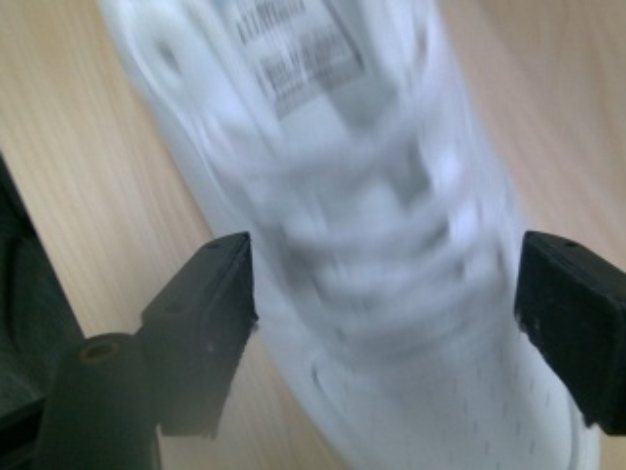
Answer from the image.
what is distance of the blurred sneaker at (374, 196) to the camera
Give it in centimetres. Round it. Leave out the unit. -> 16
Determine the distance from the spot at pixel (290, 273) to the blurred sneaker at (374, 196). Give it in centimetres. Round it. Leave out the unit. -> 5
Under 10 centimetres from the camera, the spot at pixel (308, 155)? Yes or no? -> no
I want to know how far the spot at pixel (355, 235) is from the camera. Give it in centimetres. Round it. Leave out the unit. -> 16
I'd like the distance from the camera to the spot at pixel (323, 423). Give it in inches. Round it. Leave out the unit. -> 7
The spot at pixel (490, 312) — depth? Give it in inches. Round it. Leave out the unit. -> 7
